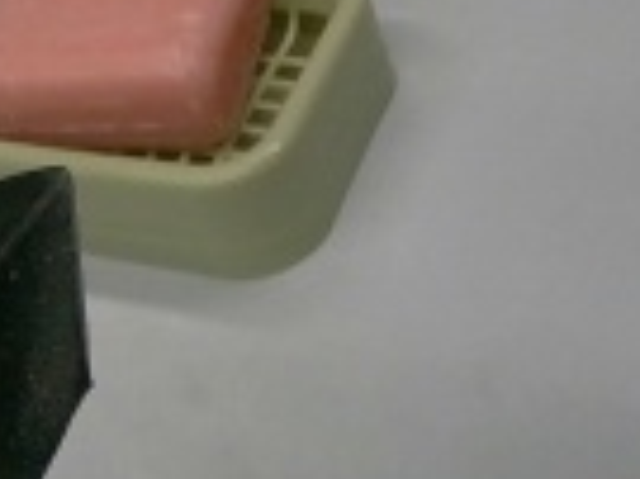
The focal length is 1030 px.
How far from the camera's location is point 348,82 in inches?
10.06

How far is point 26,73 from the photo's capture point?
25.4 cm

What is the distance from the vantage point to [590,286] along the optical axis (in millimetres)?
228

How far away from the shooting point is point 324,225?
0.832ft

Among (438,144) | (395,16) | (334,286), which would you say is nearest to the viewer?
(334,286)

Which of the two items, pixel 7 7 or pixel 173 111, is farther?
pixel 7 7

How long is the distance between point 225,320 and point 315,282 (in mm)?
23

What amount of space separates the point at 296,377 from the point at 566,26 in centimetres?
12.8

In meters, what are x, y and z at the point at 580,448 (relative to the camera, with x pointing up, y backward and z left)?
(-0.042, -0.205, -0.052)

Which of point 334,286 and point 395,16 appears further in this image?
point 395,16

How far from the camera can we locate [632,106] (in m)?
0.26

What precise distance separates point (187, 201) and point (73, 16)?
0.205ft

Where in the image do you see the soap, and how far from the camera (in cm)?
(97,49), 25.1 cm

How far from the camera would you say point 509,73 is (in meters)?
0.28

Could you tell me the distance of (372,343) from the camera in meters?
0.23

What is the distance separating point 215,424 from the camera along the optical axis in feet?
0.75

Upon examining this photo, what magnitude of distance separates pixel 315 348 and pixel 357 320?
0.01 meters

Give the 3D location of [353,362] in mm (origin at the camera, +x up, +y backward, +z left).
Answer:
(-27, -230, -8)
